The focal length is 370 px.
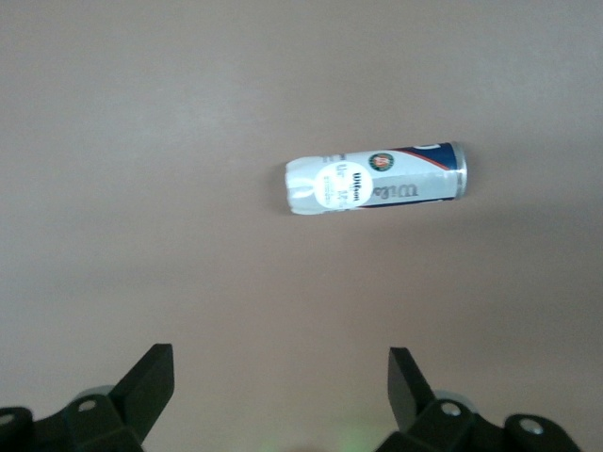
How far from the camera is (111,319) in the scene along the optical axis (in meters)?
0.594

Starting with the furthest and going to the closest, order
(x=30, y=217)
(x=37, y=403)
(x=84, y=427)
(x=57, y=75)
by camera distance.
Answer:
(x=37, y=403) → (x=30, y=217) → (x=57, y=75) → (x=84, y=427)

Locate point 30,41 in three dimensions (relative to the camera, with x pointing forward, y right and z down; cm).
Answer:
(49.5, -37.4, -25.7)

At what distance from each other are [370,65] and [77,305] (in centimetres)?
58.1

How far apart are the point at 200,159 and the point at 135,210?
12.9cm

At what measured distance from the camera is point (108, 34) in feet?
1.596

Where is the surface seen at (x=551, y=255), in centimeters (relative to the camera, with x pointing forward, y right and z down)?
(52.2, 35.6, 3.7)

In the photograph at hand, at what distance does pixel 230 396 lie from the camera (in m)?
0.616

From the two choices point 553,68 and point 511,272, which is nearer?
point 553,68

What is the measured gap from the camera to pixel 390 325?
56.4 centimetres

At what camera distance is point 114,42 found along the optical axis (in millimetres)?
489

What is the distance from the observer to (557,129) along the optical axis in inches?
18.87

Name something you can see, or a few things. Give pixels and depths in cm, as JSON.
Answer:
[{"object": "can", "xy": [376, 178], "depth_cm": 43.7}]

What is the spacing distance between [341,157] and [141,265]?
1.150 feet

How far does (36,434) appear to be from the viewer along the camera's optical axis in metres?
0.098

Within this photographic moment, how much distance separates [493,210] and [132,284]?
554mm

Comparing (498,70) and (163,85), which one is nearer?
(498,70)

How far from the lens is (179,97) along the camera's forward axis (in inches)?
19.71
